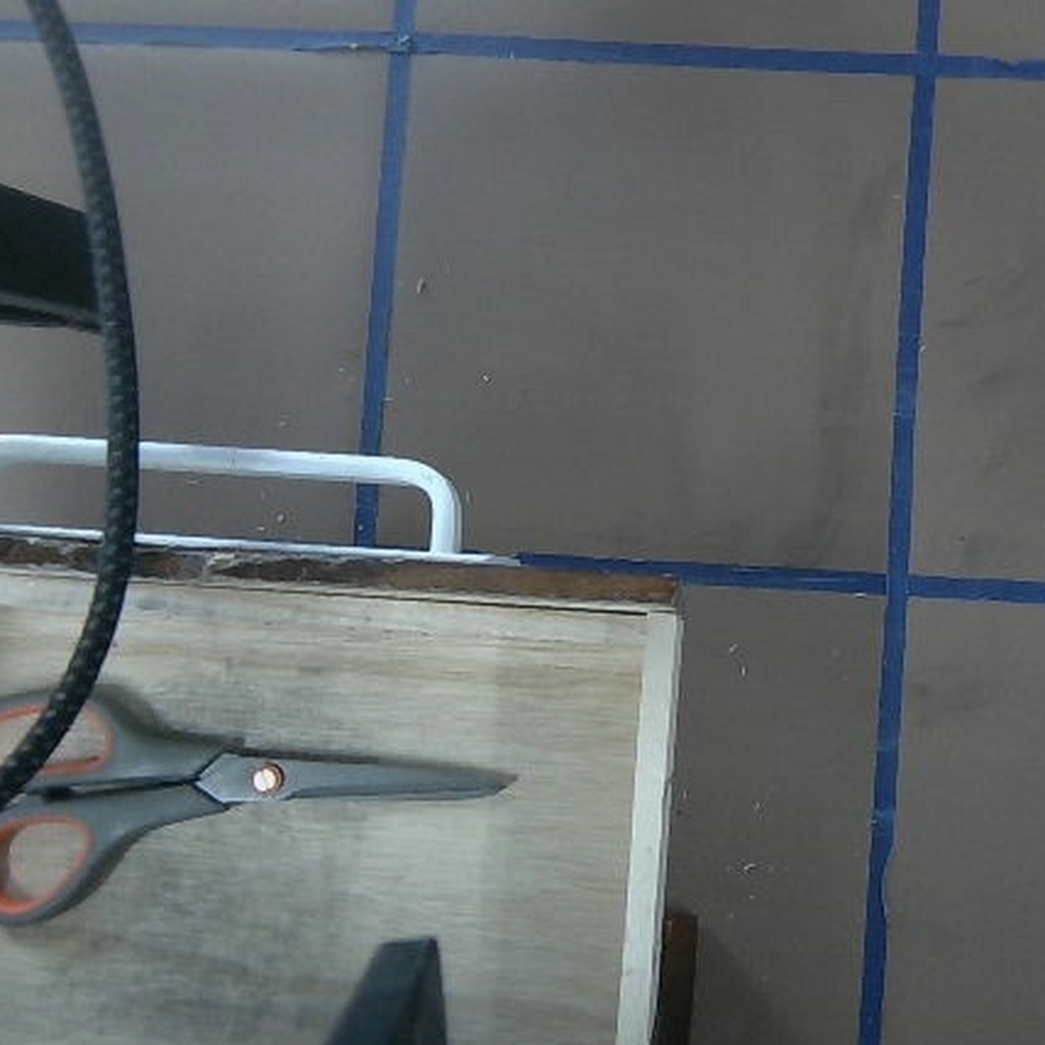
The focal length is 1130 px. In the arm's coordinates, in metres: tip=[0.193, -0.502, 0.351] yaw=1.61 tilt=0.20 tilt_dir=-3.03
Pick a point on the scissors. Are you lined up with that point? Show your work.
Scissors: pixel (123, 777)
Where the gripper would land: (744, 751)
Gap right in the image ≈ -0.211 m
Gap up in the image ≈ 0.007 m, after correcting for the viewing angle (in raw pixels, the point is below the landing spot)
Image right, in the arm's axes = (cos(yaw), sin(yaw)) = (cos(1.61), sin(1.61)) = (-0.039, 0.999)
Image up, in the arm's axes = (-sin(yaw), cos(yaw)) = (-0.999, -0.039)
Move = gap right × image right + gap up × image up = -0.211 × (-0.039, 0.999) + 0.007 × (-0.999, -0.039) = (0.001, -0.211) m
Target = tip + move = (0.193, -0.502) + (0.001, -0.211) = (0.194, -0.713) m
Length of the move = √(0.001² + (-0.211)²) = 0.211 m
Lined up (within 0.02 m)? 0.211 ≥ 0.02, so no
